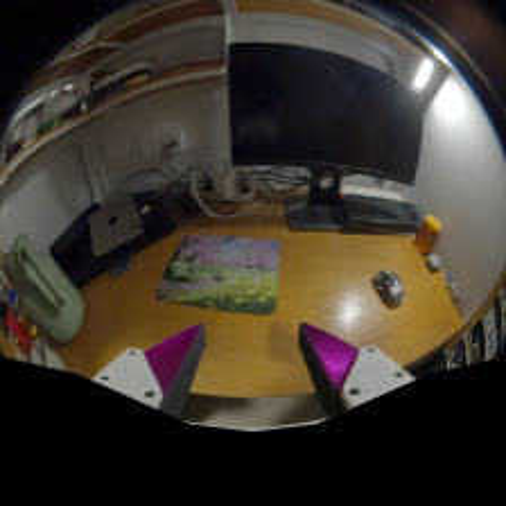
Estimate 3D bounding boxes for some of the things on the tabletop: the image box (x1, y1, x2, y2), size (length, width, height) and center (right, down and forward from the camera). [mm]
- computer mouse: [373, 271, 404, 307]; [96, 54, 34]; [322, 82, 378] mm

